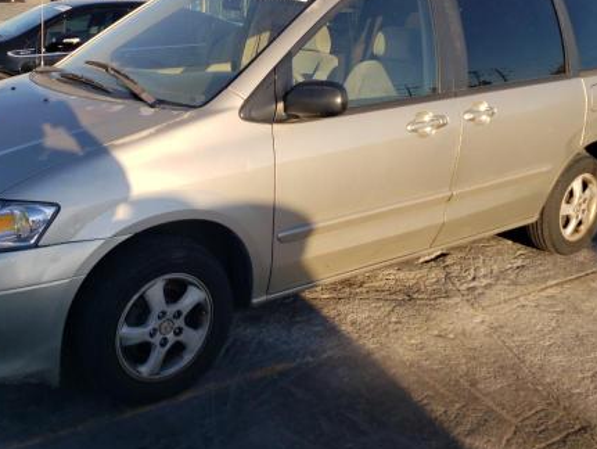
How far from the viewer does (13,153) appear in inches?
104

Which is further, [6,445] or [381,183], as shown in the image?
[381,183]

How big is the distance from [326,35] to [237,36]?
452mm

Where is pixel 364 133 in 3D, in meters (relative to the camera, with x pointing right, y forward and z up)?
(0.31, 3.26, 0.43)

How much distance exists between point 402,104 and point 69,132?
1608 millimetres

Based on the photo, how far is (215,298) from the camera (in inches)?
118

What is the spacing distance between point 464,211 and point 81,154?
2.20m

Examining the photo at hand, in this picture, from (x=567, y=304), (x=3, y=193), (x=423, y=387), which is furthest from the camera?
(x=567, y=304)

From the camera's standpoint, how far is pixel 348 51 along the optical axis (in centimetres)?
339

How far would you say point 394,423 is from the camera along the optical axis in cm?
295

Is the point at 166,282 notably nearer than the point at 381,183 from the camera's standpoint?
Yes

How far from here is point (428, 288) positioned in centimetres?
423

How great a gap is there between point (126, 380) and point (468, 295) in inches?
86.2

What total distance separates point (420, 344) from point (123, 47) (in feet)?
7.29

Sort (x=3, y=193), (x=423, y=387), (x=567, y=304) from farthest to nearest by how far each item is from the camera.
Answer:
1. (x=567, y=304)
2. (x=423, y=387)
3. (x=3, y=193)

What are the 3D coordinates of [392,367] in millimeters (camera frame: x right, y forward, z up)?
(441, 3350, -675)

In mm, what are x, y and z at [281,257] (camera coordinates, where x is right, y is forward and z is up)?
(-78, 3168, -147)

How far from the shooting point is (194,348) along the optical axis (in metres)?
3.01

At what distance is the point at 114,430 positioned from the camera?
2.78 meters

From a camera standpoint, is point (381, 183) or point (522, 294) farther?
point (522, 294)

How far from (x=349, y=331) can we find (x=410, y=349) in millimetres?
322

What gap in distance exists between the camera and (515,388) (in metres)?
3.26

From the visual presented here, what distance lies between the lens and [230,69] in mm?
3126
